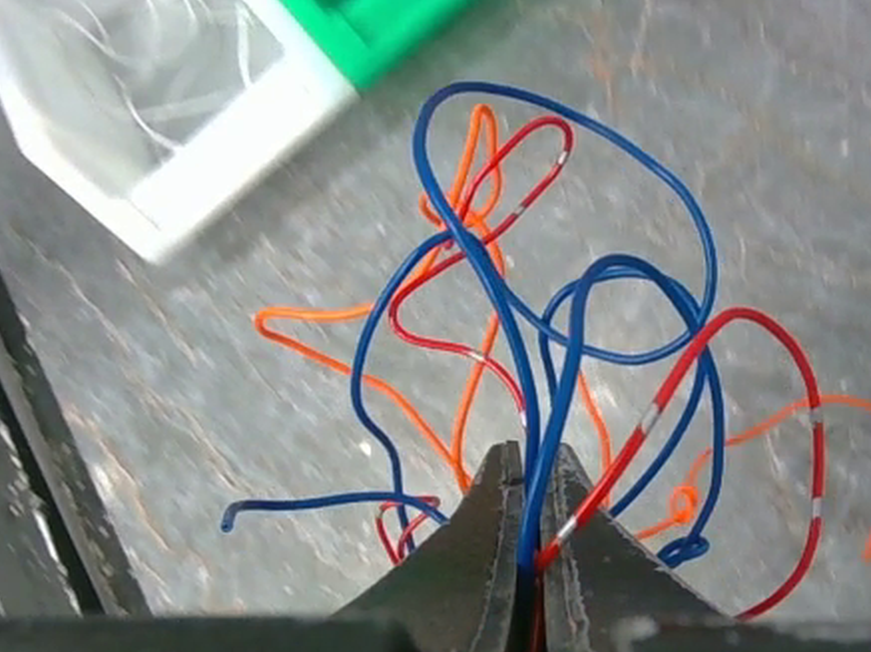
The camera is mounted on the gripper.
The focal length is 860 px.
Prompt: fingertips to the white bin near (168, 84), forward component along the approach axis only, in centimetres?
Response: 29.9 cm

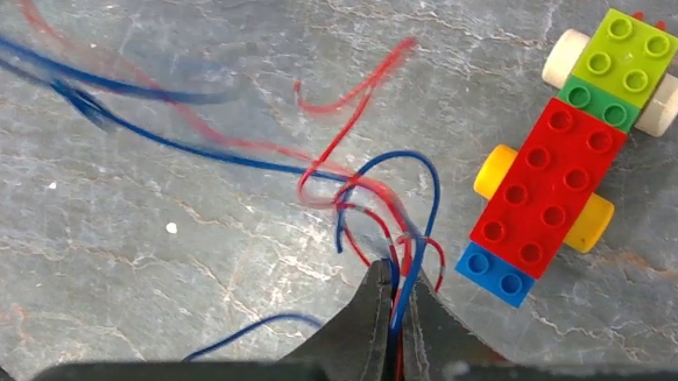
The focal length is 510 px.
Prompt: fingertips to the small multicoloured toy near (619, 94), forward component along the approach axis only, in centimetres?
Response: 8.5 cm

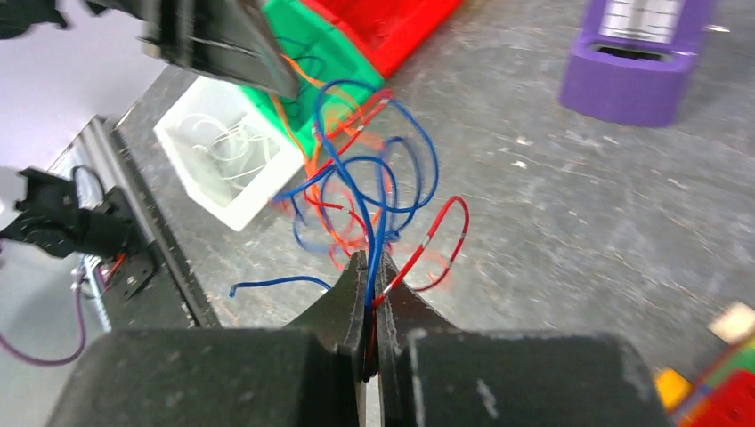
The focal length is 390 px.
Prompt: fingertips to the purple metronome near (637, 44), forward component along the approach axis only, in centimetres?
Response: 19.3 cm

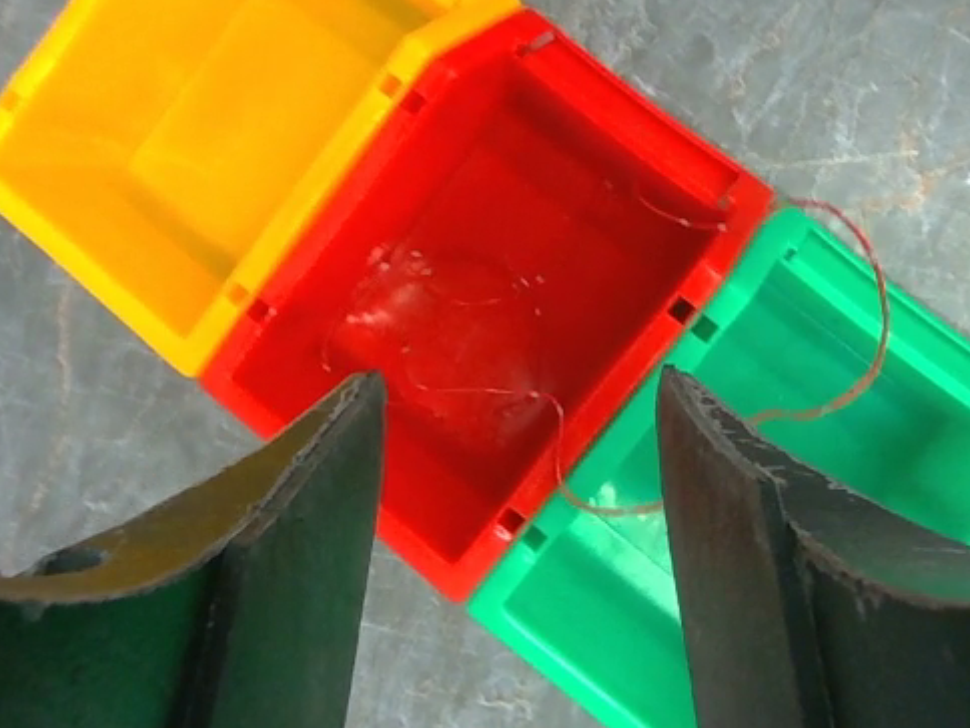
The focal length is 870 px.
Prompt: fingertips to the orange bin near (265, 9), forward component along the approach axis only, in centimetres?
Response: 24.8 cm

